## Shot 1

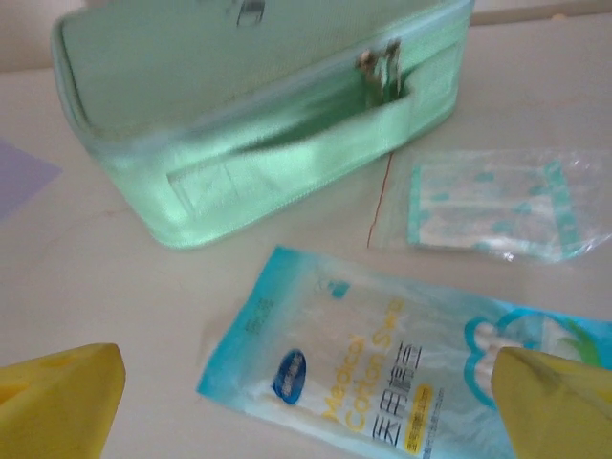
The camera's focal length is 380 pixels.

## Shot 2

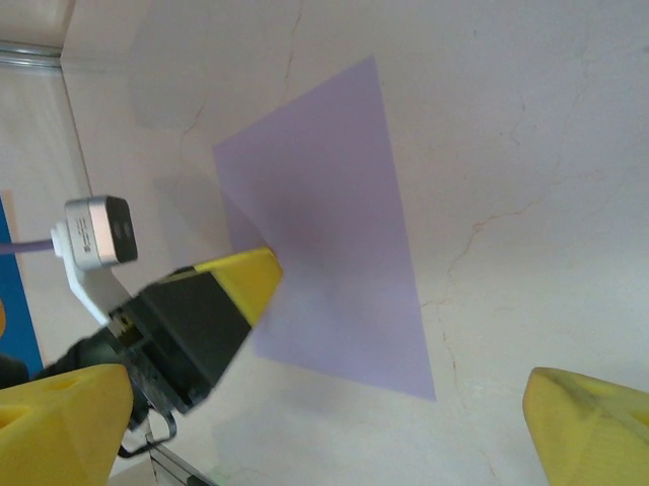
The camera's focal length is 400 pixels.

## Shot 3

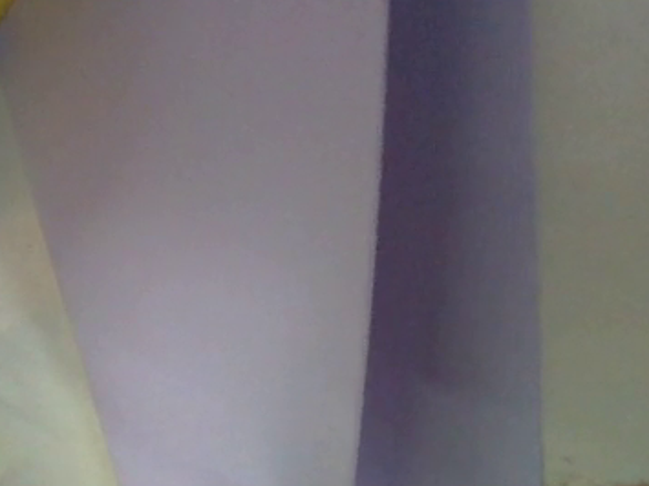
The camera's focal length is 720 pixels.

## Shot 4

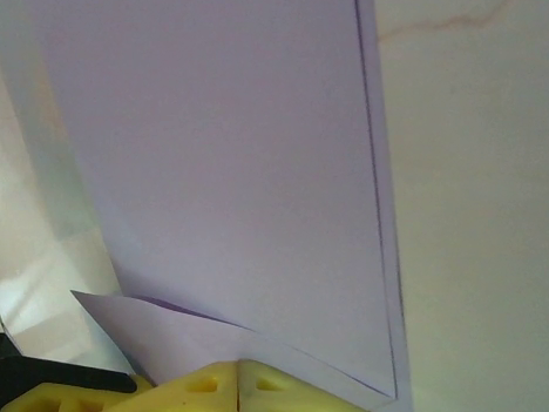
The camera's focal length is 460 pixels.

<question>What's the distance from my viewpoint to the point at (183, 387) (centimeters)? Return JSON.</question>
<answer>{"result_cm": 7.7}</answer>
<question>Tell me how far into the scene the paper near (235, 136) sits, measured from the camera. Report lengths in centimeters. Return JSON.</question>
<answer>{"result_cm": 7.3}</answer>
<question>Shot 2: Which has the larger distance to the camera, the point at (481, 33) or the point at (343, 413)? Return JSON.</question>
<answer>{"result": "point at (343, 413)"}</answer>
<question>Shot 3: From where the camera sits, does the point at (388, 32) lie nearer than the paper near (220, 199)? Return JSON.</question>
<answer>{"result": true}</answer>
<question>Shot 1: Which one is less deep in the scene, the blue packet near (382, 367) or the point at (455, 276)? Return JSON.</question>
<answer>{"result": "blue packet near (382, 367)"}</answer>
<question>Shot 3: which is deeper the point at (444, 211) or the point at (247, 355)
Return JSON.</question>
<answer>{"result": "point at (247, 355)"}</answer>
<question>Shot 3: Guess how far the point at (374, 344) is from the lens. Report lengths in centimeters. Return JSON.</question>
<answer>{"result_cm": 8.8}</answer>
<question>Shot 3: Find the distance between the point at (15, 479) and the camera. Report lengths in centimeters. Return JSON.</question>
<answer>{"result_cm": 23.3}</answer>
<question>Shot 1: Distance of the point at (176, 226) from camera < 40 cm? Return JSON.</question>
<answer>{"result": true}</answer>
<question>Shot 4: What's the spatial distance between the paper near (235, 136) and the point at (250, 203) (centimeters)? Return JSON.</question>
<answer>{"result_cm": 1.1}</answer>
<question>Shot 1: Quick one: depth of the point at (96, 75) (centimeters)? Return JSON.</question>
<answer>{"result_cm": 22.9}</answer>
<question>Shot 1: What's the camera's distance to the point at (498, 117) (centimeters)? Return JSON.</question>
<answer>{"result_cm": 27.4}</answer>
